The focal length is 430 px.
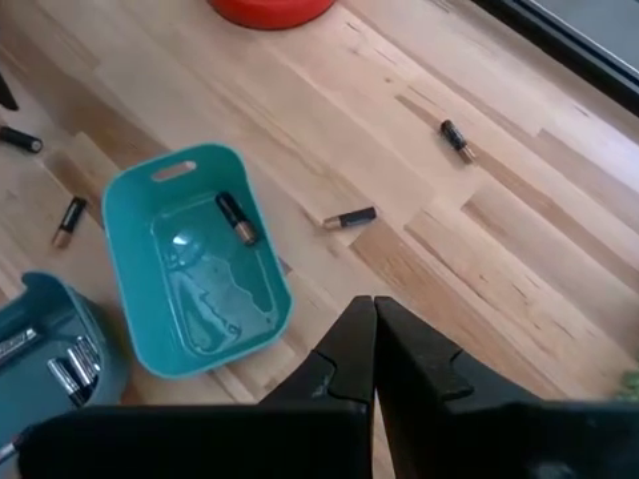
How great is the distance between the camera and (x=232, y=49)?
420 millimetres

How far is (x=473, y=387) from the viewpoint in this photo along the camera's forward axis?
0.198 ft

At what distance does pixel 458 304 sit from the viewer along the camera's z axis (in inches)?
13.22

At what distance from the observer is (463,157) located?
0.374 m

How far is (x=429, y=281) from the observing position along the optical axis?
0.342 metres

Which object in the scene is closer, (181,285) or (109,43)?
(181,285)

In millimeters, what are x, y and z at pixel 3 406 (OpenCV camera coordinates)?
(-232, 123, 323)

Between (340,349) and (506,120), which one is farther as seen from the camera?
(506,120)

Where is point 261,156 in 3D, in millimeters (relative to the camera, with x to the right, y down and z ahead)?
(-51, -73, 383)

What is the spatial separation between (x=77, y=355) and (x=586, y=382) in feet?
1.252

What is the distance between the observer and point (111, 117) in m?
0.402

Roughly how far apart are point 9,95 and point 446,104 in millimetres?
381

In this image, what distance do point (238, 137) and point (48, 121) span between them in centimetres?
17.8

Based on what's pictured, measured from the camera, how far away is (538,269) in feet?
1.121

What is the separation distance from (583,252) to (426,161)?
0.490ft

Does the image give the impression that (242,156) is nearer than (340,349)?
No

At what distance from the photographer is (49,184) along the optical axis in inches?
15.10

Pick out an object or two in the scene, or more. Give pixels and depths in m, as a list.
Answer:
- teal tray (192, 260): 0.354 m
